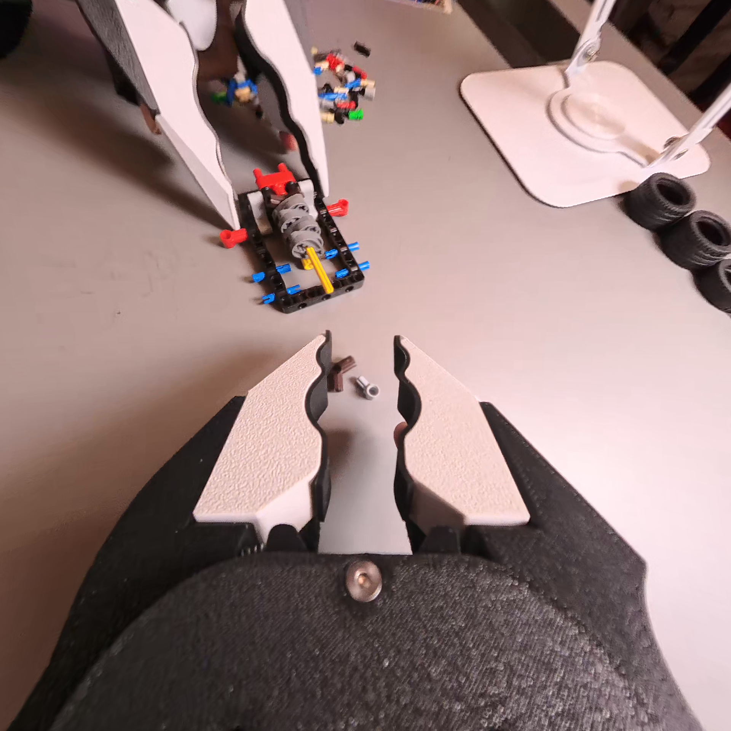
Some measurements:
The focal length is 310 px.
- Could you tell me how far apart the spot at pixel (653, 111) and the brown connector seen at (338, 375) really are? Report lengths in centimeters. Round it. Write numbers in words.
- Forty-four centimetres
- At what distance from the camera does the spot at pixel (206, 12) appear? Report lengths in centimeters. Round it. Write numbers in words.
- Sixteen centimetres
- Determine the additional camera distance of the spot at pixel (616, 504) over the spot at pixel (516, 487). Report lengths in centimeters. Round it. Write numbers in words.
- Eleven centimetres
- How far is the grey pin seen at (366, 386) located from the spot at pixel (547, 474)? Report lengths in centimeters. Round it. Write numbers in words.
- Eleven centimetres
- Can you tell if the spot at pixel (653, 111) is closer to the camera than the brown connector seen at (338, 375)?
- No
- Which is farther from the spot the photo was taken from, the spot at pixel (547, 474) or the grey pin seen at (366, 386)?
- The grey pin seen at (366, 386)
